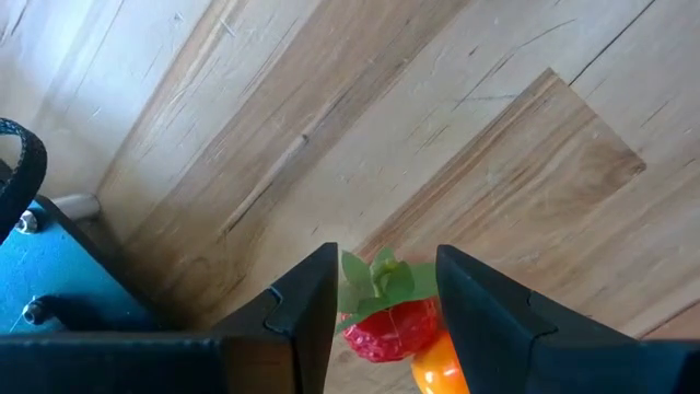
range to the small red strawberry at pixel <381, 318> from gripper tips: 1.8 cm.
